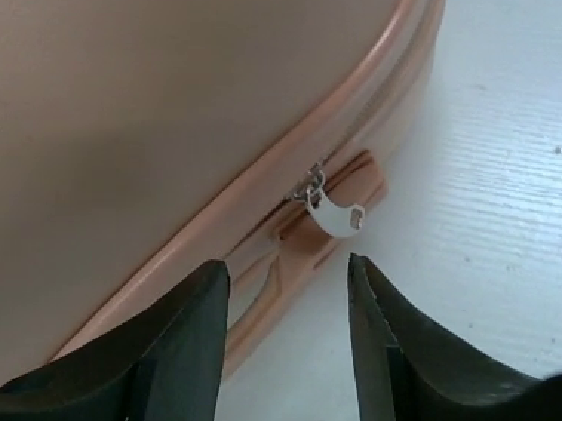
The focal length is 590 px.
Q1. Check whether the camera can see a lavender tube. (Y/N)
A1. N

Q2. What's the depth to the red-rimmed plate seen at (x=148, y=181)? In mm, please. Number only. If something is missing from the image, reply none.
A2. none

